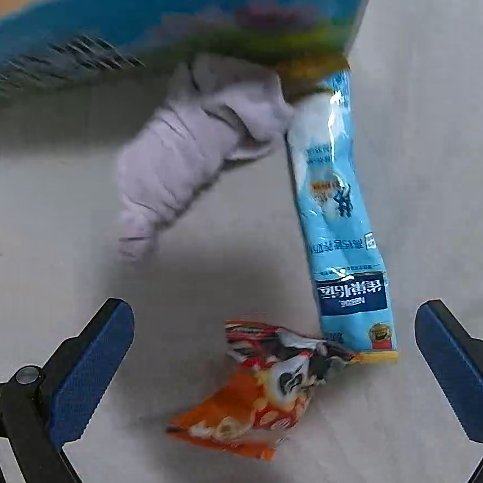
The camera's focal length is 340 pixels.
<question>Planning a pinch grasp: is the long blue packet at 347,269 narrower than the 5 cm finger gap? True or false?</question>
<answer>true</answer>
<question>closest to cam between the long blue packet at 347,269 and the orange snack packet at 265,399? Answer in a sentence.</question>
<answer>Checking the long blue packet at 347,269 against the orange snack packet at 265,399, the one with less depth is the orange snack packet.</answer>
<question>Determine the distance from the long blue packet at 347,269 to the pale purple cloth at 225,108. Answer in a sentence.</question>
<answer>Going straight from the long blue packet at 347,269 to the pale purple cloth at 225,108 covers 9.8 cm.</answer>
